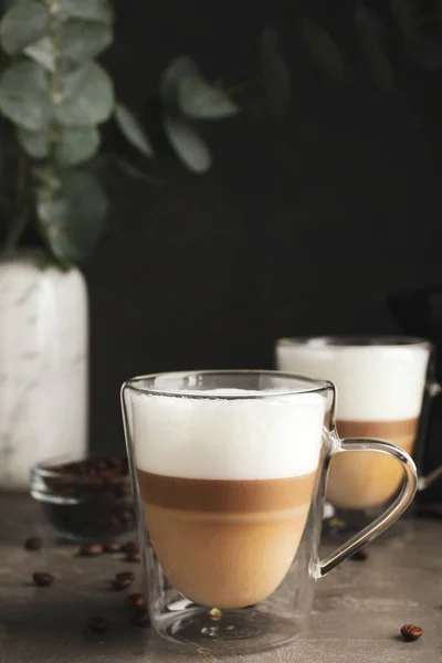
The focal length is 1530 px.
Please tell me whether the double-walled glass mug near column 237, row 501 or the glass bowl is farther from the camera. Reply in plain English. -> It's the glass bowl.
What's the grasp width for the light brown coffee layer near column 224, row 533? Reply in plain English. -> Probably around 6.1 centimeters.
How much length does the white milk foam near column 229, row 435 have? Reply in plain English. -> Probably 7.4 centimeters.
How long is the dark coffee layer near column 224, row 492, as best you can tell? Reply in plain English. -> That's around 6.9 centimeters.
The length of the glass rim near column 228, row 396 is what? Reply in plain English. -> Roughly 8.8 centimeters.
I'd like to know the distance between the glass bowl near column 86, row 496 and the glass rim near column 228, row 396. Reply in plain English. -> Around 20.9 centimeters, point to point.
